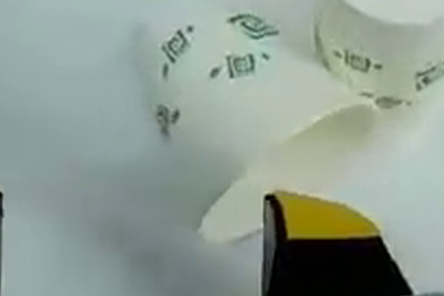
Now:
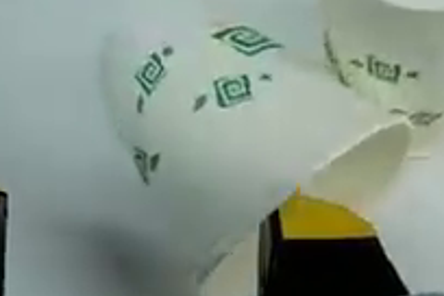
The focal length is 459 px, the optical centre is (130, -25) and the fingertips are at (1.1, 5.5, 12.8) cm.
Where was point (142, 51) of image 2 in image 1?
[169, 27]
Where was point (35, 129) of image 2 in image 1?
[58, 92]
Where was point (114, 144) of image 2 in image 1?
[138, 104]
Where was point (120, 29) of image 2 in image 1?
[140, 5]
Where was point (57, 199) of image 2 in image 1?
[77, 154]
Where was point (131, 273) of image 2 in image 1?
[142, 218]
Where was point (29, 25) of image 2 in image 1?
out of view
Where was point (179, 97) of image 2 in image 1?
[198, 68]
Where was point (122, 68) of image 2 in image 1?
[151, 40]
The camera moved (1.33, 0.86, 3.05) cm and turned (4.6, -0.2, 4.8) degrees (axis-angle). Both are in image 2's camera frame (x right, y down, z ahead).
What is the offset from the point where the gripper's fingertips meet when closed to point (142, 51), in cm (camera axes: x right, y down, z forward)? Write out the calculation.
Same point in image 1: (169, 27)
Lens distortion: small
Corrected for the turn = (169, 27) rotated by (-4.6, 0.2, -4.8) degrees = (177, 61)
Parallax in x = 177 - 142 = 35 px
Pixels from centre = 177 - 130 = 47 px
Depth = (focal length * move right - pixels from centre * move ahead) / parallax = (459 * 1.33 - 47 * 3.05) / 35 = (610.47 - 143.35) / 35 = 467.12 / 35 = 13.3 cm
Right of the camera = (x - centre x) * depth / focal length = (142 - 130) * 13.3 / 459 = 0.3 cm
Down from the camera = (y - centre y) * depth / focal length = (51 - (-25)) * 13.3 / 459 = 2.2 cm
Offset = (right, down, depth) - fingertips = (0.3, 2.2, 13.3) - (1.1, 5.5, 12.8) = (-0.8, -3.3, 0.5) cm
Is that point where the fingertips would close? no
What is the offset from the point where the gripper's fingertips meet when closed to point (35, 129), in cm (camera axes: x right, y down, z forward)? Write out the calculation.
Same point in image 1: (58, 92)
Lens distortion: too large to triangulate
Depth by eye: about 21.0 cm
Right of the camera: about -4.6 cm
Down from the camera: about 7.5 cm
Offset = (right, down, depth) - fingertips = (-4.6, 7.5, 21.0) - (1.1, 5.5, 12.8) = (-5.7, 2.0, 8.2) cm
Is that point where the fingertips would close? no
